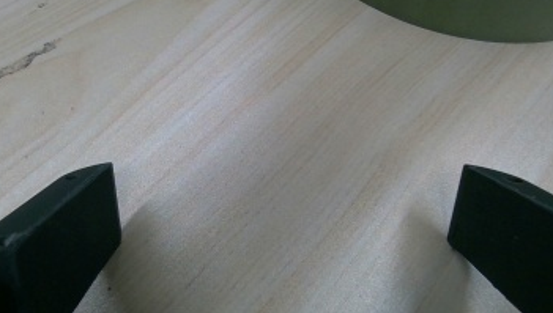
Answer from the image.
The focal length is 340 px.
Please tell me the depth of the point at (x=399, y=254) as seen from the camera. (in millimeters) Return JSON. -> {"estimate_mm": 99}
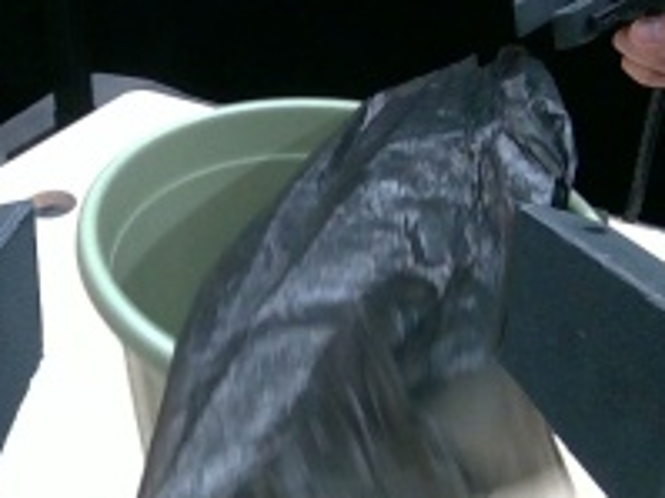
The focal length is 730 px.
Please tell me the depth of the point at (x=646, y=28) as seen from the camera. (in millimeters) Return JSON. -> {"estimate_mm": 496}
